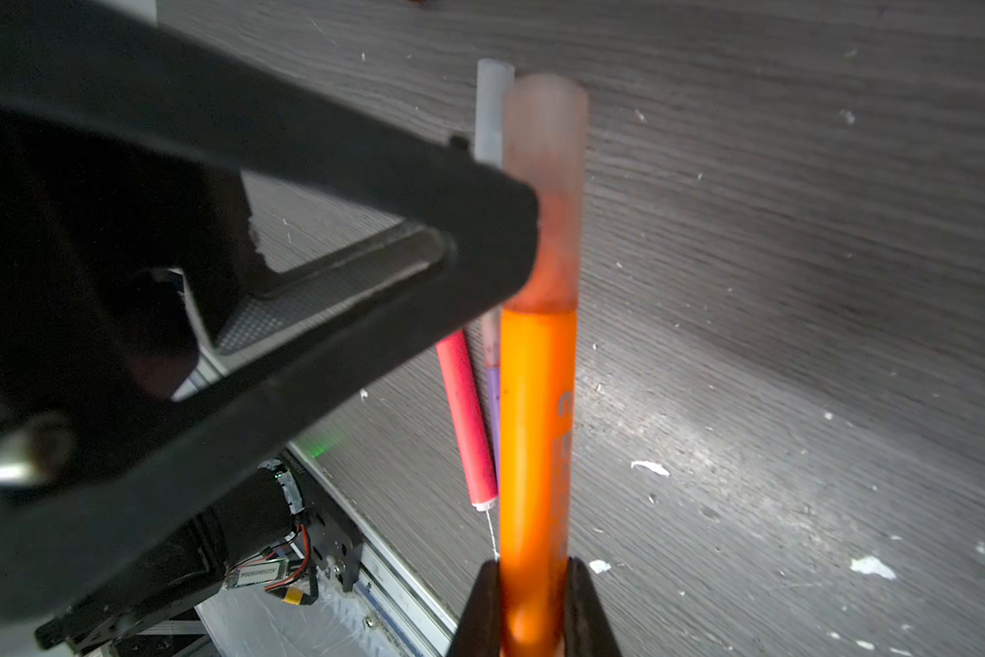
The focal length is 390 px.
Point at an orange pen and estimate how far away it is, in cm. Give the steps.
Location: (539, 420)
Endpoints: (501, 388), (573, 389)
Size in the image = √((573 - 501)² + (389 - 388)²) = 72 px
Actual size ≈ 1.3 cm
Depth = focal length × actual size / size in the image = 390 × 1.3 / 72 = 7.0 cm
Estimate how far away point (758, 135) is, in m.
0.123
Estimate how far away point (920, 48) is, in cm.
10.1
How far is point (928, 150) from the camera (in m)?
0.104
